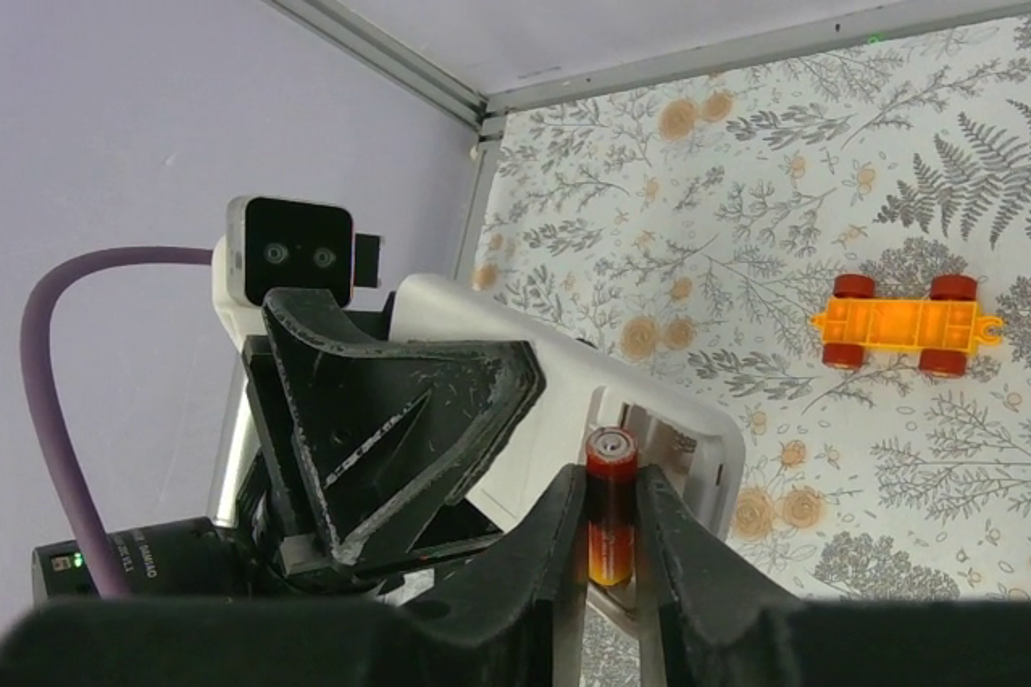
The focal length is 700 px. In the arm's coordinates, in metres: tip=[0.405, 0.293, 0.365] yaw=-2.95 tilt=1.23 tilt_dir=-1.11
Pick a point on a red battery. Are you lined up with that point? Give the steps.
Red battery: at (610, 447)
Spot straight below the gripper: (968, 543)
Offset right in the picture ≈ 0.008 m (as if seen from straight overhead; perspective puts the point's pixel left of the landing spot)
Offset up in the picture ≈ 0.005 m
Picture right, in the arm's axes = (cos(yaw), sin(yaw)) = (cos(-2.95), sin(-2.95)) = (-0.982, -0.190)
Picture up, in the arm's axes = (-sin(yaw), cos(yaw)) = (0.190, -0.982)
Move = offset right × picture right + offset up × picture up = 0.008 × (-0.982, -0.190) + 0.005 × (0.190, -0.982) = (-0.007, -0.006) m
Target = tip + move = (0.405, 0.293) + (-0.007, -0.006) = (0.398, 0.287) m
Length of the move = √((-0.007)² + (-0.006)²) = 0.009 m
Lined up (within 0.02 m)? 0.009 < 0.02, so yes
